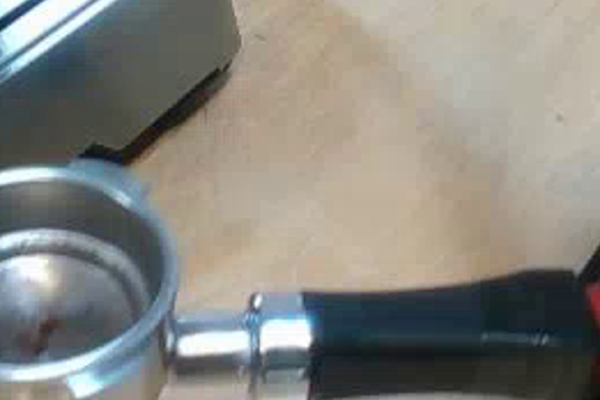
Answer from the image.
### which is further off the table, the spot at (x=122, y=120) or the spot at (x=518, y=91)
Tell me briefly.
The spot at (x=122, y=120) is higher.

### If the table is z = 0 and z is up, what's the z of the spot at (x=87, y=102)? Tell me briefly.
It's 1.5 inches up.

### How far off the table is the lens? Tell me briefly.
The camera is at 12.3 inches.

